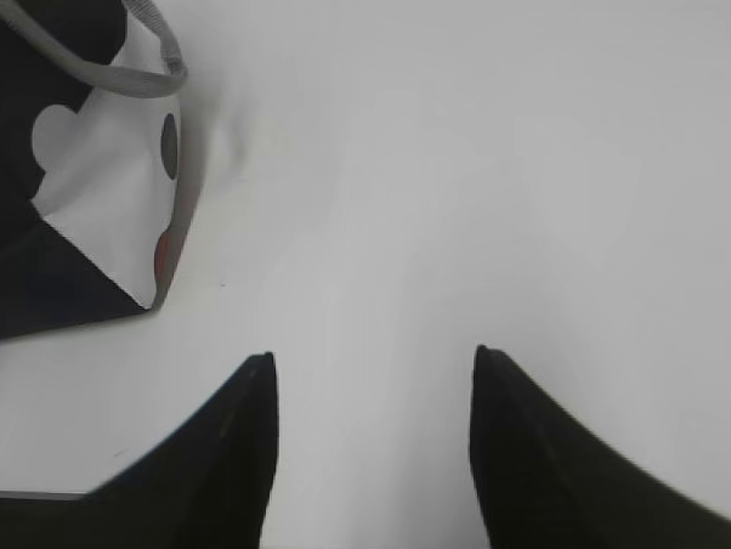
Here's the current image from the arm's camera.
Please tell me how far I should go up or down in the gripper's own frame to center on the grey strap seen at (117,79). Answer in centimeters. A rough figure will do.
It's 3 centimeters up in the gripper's frame.
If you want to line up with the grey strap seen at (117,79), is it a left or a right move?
From what I can see, left.
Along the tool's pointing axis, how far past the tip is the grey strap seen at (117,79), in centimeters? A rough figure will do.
26 centimeters.
